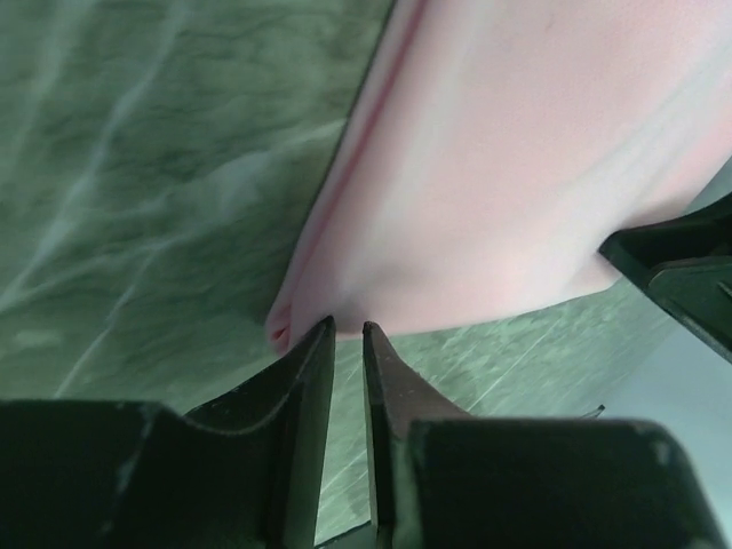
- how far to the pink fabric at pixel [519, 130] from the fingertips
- 9 centimetres.
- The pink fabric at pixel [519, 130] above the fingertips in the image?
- Yes.
